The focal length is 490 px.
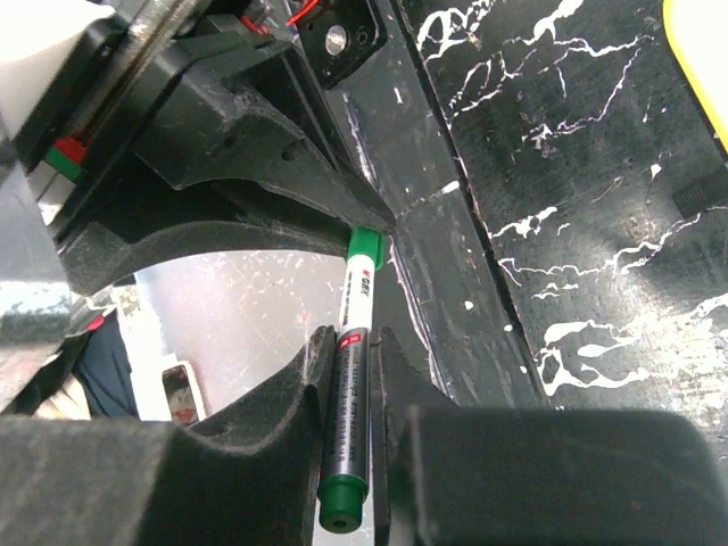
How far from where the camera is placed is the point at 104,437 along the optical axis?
3.3 centimetres

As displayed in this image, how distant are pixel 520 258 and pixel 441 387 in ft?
0.345

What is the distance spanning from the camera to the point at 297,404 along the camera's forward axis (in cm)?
8.4

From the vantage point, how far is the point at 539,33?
0.872ft

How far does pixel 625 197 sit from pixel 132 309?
63.8 cm

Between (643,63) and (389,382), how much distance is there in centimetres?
22.6

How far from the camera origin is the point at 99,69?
9.8cm

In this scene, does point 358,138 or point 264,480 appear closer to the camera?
point 264,480

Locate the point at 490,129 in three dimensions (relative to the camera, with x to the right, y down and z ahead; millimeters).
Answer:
(76, -85, 292)

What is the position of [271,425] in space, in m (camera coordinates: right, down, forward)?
(-0.014, 0.023, 0.073)

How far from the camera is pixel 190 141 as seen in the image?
0.325 ft

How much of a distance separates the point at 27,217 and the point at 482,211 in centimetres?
26.9

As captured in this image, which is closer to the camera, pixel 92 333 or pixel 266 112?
pixel 266 112

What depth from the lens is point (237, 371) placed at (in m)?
0.517

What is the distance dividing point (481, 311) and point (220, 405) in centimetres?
35.9

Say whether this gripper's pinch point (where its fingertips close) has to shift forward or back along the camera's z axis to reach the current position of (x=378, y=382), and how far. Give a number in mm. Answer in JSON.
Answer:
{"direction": "back", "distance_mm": 52}

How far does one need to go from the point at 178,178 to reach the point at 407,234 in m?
0.252

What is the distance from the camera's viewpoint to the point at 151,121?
9.8 cm

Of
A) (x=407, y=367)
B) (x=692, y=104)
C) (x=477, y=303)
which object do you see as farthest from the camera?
(x=477, y=303)

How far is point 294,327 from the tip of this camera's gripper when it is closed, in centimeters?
29.9

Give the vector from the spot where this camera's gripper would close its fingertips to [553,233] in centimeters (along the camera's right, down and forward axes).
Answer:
(11.0, -4.1, 12.4)

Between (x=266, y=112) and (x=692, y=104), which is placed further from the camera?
(x=692, y=104)

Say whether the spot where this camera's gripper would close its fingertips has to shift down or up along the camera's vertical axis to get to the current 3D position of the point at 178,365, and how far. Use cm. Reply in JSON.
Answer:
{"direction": "down", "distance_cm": 9.2}

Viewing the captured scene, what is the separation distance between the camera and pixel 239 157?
0.117 metres

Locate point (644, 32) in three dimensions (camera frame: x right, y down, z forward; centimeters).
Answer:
(13.5, -11.5, 23.2)

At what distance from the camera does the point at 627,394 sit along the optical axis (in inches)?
10.06

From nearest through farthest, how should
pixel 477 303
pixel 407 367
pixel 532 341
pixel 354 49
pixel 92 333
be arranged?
pixel 407 367, pixel 532 341, pixel 477 303, pixel 354 49, pixel 92 333
